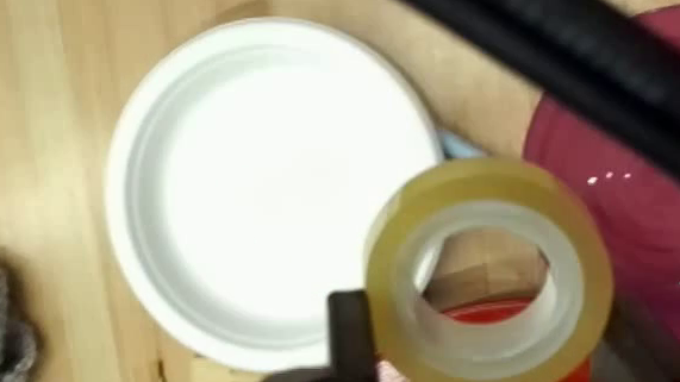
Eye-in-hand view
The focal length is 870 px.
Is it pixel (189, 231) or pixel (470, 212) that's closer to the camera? pixel (470, 212)
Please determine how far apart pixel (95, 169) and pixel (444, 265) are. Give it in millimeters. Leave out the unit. 178
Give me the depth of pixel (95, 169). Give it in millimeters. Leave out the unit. 432
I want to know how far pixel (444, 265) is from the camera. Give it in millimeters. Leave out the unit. 391
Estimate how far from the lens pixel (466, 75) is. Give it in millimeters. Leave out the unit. 383
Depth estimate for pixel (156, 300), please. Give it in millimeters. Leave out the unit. 398
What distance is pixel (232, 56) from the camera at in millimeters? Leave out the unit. 383
